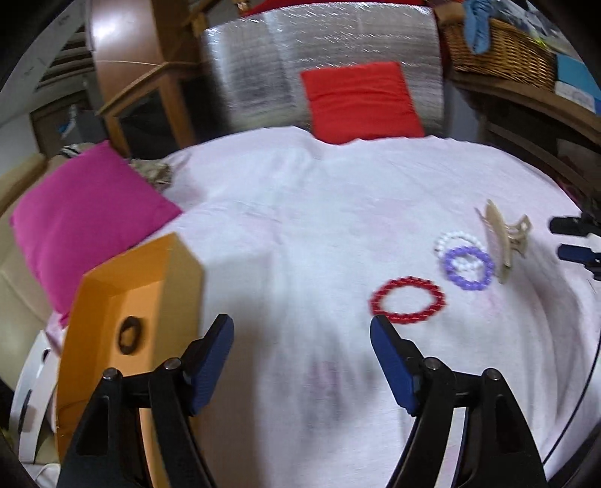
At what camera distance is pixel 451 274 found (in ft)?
0.640

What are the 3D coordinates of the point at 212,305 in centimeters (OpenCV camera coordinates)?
(-9.6, 5.2, 23.6)

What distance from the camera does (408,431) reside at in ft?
0.379

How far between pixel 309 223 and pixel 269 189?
0.526 feet

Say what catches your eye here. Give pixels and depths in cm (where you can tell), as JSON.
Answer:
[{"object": "white bead bracelet", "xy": [455, 240]}, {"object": "black ring", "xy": [130, 334]}, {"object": "red bead bracelet", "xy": [408, 300]}, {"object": "red cushion", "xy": [361, 101], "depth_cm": 64.7}, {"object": "magenta cushion", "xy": [86, 222]}, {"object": "purple bracelet", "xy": [468, 267]}]

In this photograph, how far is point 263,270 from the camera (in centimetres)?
26.2

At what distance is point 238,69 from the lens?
69.5 cm

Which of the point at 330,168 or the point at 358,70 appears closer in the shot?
the point at 330,168

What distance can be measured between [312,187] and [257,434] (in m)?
0.367

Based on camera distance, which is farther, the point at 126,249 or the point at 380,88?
the point at 380,88

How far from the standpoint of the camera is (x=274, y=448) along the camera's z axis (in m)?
0.125

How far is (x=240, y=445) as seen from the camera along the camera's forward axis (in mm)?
129

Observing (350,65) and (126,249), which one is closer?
(126,249)

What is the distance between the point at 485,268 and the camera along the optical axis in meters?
0.184

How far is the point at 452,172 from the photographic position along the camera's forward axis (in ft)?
1.170

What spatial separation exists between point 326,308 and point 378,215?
0.150 m

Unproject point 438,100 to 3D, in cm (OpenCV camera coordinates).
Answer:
(59.9, -68.1, 69.2)

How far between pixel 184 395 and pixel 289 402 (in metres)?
0.114
